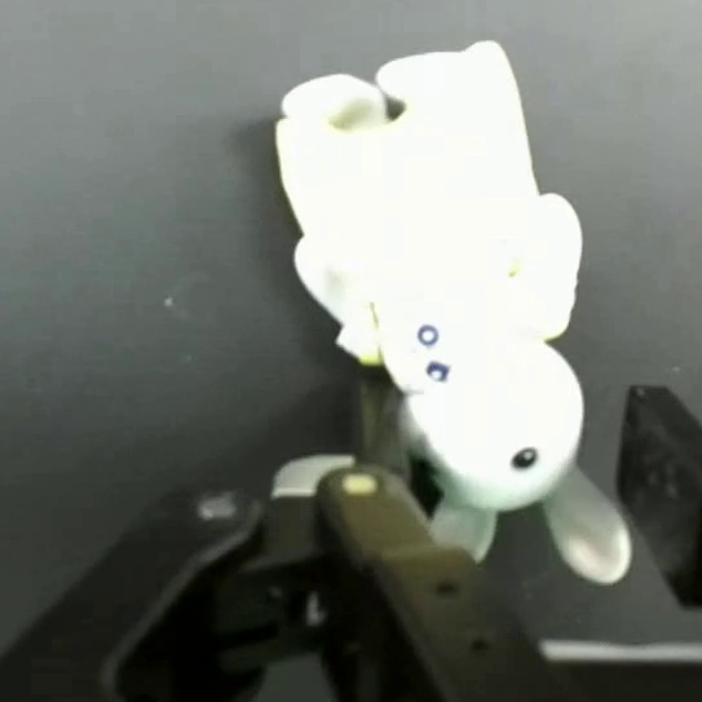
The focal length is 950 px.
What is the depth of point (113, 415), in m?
0.172
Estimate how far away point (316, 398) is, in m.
0.180
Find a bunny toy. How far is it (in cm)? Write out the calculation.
Pixel: (441, 246)
Edges: (408, 57), (485, 554)
Span in the image = √((485 − 408)² + (554 − 57)²) = 503 px
Physical span ≈ 8.7 cm
Distance from the camera = focal length × physical span / span in the image = 950 × 8.7 / 503 = 16.4 cm
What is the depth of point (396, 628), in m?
0.093
